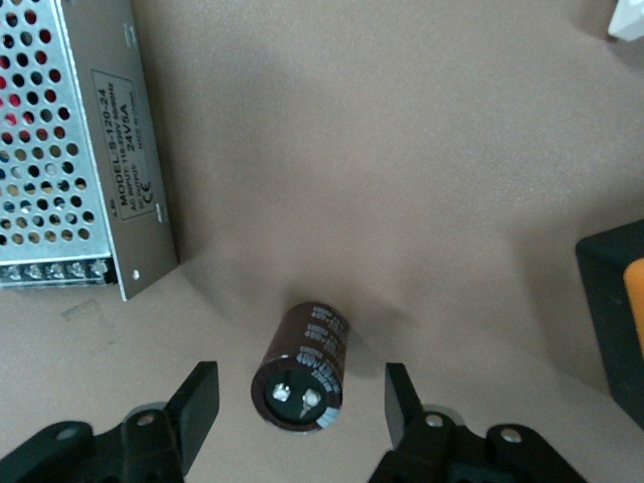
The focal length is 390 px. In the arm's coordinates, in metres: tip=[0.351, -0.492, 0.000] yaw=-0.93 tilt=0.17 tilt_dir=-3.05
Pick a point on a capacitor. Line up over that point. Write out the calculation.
Capacitor: pixel (302, 367)
Going straight down, the gripper lands at: (303, 380)
Offset right in the picture ≈ 0.008 m
Offset up in the picture ≈ 0.034 m
Picture right, in the arm's axes = (cos(yaw), sin(yaw)) = (cos(-0.93), sin(-0.93)) = (0.598, -0.802)
Picture up, in the arm's axes = (-sin(yaw), cos(yaw)) = (0.802, 0.598)
Move = offset right × picture right + offset up × picture up = 0.008 × (0.598, -0.802) + 0.034 × (0.802, 0.598) = (0.032, 0.014) m
Goal = tip + move = (0.351, -0.492) + (0.032, 0.014) = (0.383, -0.478) m
Length of the move = √(0.032² + 0.014²) = 0.035 m
Lined up to begin with (within 0.02 m)? 0.035 ≥ 0.02, so no
